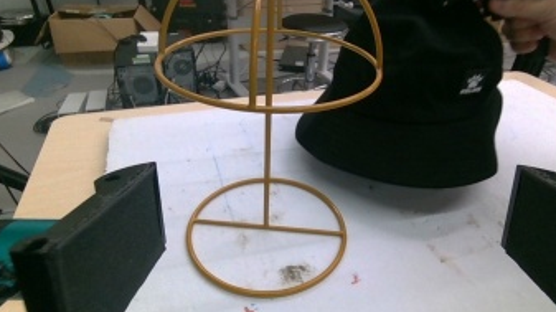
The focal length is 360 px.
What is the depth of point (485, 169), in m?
0.380
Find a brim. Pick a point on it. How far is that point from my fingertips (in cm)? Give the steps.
Where the fingertips would meet: pixel (327, 182), depth ≈ 11.4 cm
Brim: pixel (436, 156), depth ≈ 37.5 cm
Ahead = object depth − fingertip depth = 37.5 − 11.4 = 26.1 cm
Right of the fingertips ≈ 13.6 cm
Down from the fingertips ≈ -1.0 cm
Total distance = √(ahead² + right² + down²) = √(26.1² + 13.6² + (-1.0)²) = 29.4 cm
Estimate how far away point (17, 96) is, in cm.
194.8
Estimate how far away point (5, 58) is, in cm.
226.3
